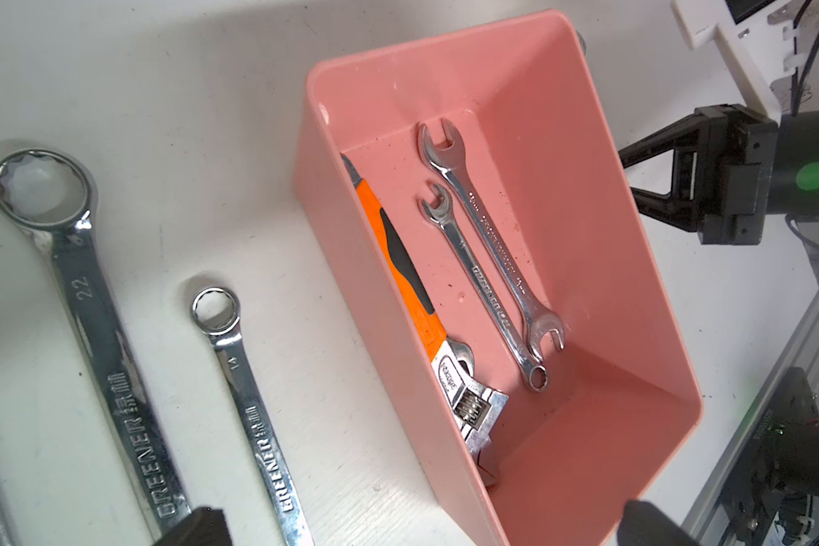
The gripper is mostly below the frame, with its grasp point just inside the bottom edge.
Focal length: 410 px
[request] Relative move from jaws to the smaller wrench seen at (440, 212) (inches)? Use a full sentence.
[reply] To land the fingertips on the smaller wrench seen at (440, 212), translate the gripper 0.3 inches to the right, 0.4 inches up and 7.7 inches forward.
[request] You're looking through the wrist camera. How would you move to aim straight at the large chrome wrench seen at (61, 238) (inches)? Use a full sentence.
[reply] In the wrist camera view, aligning the jaws with the large chrome wrench seen at (61, 238) takes a move of 6.1 inches to the left and 1.1 inches up.
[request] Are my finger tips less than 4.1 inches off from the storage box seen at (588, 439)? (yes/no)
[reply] No
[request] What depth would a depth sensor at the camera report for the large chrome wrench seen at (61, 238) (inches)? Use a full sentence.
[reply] Seen from the camera, the large chrome wrench seen at (61, 238) lies at a depth of 6.8 inches.
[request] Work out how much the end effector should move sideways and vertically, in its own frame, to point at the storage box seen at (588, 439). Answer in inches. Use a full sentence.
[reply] The gripper should go 4.0 inches to the right and 4.3 inches down.
